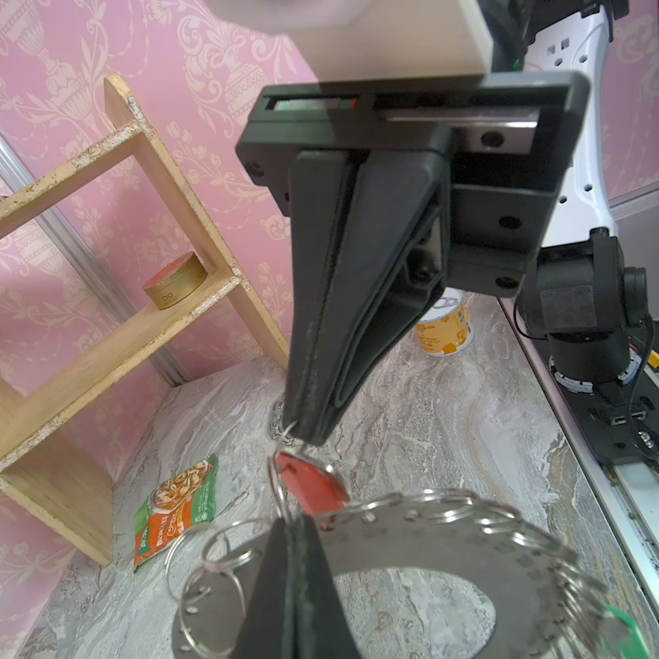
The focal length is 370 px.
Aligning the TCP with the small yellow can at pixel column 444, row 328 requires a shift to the right.
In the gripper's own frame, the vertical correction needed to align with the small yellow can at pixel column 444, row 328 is 5.4 inches down.
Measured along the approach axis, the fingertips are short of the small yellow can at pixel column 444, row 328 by 14.7 inches.
